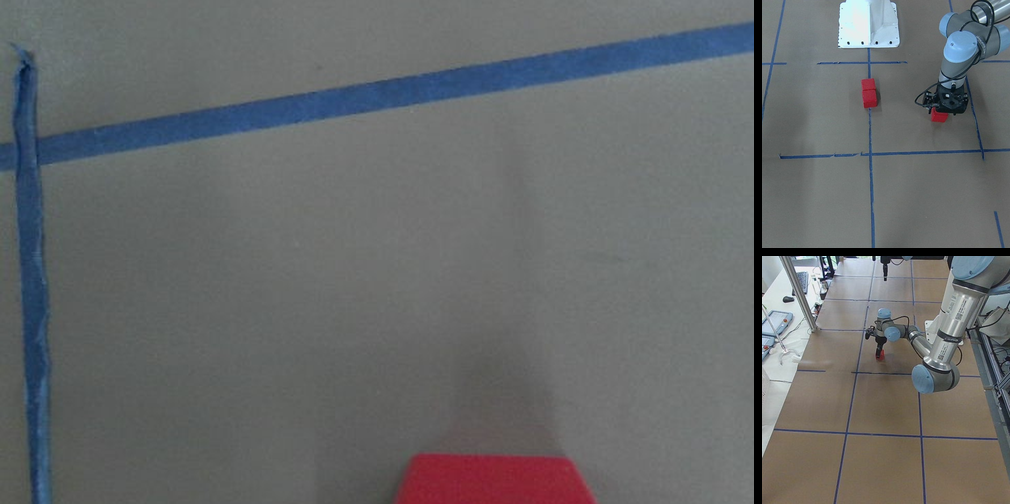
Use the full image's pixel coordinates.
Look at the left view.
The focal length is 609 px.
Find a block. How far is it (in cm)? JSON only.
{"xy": [497, 497], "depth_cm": 15.0}
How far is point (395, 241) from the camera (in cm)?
19.8
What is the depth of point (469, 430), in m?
0.19
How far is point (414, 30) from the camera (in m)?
0.20
